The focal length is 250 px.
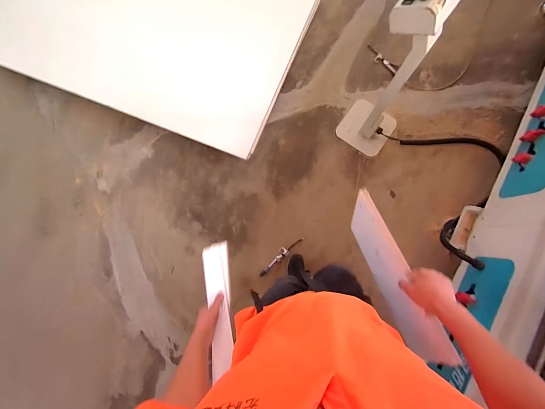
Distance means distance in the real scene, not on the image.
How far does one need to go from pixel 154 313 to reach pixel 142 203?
0.68 metres

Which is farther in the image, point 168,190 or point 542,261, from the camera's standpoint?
point 168,190

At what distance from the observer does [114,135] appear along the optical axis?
1617 mm

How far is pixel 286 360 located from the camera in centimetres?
30.4

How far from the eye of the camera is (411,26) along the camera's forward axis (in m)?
0.73

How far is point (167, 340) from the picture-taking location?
4.822ft

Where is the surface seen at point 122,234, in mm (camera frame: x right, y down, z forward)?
(-932, 188, 1527)

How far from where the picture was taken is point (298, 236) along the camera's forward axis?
150.6 cm

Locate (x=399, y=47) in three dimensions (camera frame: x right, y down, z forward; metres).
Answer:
(0.759, -0.936, 1.469)

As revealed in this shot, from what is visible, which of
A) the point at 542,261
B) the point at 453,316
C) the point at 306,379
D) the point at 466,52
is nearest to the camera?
the point at 306,379

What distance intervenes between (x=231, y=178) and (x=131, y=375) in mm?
1281

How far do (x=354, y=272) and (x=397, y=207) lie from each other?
0.48 m

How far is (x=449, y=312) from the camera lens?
49.5 cm

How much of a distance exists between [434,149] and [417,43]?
0.87 metres

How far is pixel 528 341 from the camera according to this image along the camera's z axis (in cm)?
86.4

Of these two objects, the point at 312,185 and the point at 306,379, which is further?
the point at 312,185

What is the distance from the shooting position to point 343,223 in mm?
1507

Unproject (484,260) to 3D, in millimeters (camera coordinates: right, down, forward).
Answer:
(1001, 262, 1158)

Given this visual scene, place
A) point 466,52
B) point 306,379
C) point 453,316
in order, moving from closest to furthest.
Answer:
point 306,379
point 453,316
point 466,52

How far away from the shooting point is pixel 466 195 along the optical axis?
151.9cm

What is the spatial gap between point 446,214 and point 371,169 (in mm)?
531

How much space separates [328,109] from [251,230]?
90.9 centimetres
